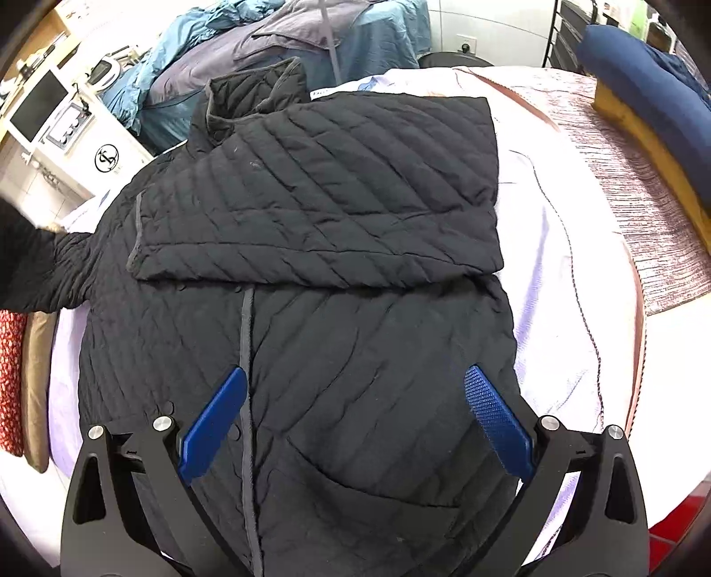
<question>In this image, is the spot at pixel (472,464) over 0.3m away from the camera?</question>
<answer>No</answer>
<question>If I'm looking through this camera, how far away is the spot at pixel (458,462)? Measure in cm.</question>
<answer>Depth: 13.8cm.</answer>
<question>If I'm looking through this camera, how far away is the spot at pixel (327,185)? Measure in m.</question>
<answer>It's roughly 0.197m from the lens.</answer>
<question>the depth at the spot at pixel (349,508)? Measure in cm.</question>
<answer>The depth is 13.9cm.</answer>
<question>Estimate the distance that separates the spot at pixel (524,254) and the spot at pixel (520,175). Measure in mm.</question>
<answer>Close to 91mm.</answer>
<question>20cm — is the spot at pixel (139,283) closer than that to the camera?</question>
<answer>No</answer>
